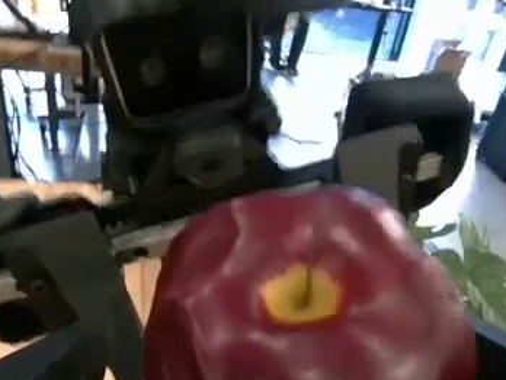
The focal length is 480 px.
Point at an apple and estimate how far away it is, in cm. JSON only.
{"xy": [308, 358], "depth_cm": 7.6}
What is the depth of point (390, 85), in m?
0.160
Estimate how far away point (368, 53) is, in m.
4.597
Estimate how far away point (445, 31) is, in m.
4.452
